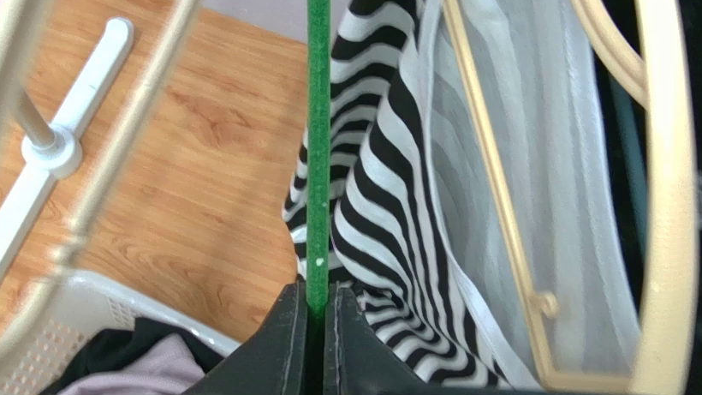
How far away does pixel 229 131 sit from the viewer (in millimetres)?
652

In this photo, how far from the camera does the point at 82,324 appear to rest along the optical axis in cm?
48.2

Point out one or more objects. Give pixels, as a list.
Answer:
- green hanger (319, 120)

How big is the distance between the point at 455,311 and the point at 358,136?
19.7 centimetres

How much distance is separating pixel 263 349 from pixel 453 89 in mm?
232

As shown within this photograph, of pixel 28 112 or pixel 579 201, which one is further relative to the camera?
pixel 28 112

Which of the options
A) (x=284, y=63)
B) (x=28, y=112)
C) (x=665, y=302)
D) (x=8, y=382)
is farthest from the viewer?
(x=284, y=63)

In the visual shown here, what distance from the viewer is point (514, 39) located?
258 mm

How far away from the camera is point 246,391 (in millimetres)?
76

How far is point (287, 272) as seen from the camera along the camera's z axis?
1.947 ft

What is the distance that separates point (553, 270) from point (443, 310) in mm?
124

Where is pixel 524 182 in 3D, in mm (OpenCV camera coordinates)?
(77, -6, 253)

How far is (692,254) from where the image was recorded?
0.544 feet

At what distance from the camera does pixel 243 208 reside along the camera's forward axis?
2.020ft

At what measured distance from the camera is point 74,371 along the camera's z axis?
0.432m

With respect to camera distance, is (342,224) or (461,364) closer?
(461,364)

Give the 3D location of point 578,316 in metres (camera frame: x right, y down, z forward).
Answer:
(0.091, 0.048, 0.225)

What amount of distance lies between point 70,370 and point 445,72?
375 mm
